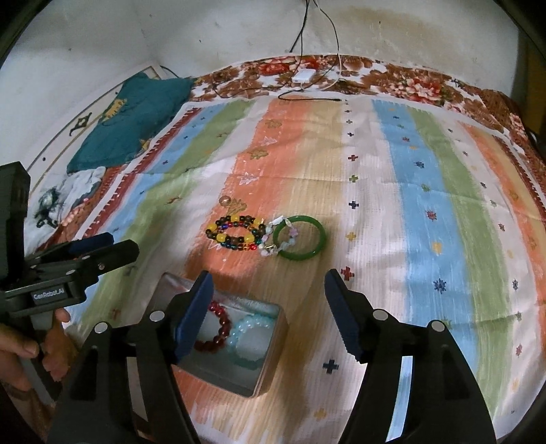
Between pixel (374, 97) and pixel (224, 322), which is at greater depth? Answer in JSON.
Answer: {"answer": "pixel (374, 97)"}
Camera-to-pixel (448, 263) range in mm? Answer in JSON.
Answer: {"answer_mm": 219}
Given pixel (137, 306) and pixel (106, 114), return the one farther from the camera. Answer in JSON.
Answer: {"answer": "pixel (106, 114)"}
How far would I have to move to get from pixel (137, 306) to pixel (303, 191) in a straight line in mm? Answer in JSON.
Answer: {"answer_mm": 326}
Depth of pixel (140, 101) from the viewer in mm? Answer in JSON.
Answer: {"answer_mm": 661}
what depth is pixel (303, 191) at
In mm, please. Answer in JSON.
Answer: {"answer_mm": 344}
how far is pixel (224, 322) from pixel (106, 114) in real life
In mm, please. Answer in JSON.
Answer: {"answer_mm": 990}
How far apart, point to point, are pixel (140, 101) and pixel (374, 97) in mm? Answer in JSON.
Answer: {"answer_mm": 922}
